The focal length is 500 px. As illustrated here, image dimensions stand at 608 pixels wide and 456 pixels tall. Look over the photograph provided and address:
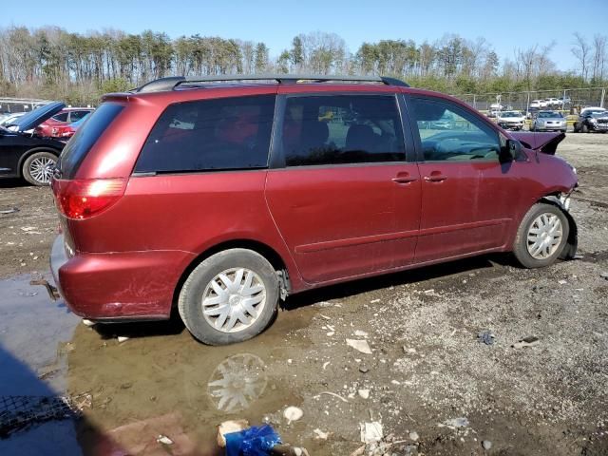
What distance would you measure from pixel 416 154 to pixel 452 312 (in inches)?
53.6

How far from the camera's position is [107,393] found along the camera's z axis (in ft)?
10.1

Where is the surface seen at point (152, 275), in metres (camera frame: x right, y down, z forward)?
(-1.01, 0.31, 3.29)

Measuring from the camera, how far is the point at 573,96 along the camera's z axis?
4172cm

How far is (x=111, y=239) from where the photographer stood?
10.3ft

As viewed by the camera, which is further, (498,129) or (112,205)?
(498,129)

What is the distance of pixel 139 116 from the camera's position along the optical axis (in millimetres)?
3217

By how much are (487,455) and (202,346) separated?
2044 millimetres

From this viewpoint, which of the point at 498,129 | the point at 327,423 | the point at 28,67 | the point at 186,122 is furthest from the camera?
the point at 28,67

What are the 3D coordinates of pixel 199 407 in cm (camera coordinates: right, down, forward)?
(-62, 106, 294)

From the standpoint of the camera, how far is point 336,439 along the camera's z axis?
104 inches

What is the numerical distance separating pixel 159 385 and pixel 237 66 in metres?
67.8

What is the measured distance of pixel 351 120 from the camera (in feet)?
12.8

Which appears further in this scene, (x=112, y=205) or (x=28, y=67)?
(x=28, y=67)

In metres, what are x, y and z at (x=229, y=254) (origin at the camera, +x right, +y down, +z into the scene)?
(-0.53, 0.18, 3.49)

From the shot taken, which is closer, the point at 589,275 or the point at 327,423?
the point at 327,423

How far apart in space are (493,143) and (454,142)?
0.45 meters

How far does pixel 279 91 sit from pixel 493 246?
259cm

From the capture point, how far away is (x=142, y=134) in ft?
10.5

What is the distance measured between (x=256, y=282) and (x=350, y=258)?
2.65 ft

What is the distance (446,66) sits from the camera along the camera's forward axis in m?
76.0

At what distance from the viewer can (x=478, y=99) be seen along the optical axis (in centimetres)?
4566

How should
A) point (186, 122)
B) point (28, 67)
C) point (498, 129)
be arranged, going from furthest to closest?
1. point (28, 67)
2. point (498, 129)
3. point (186, 122)
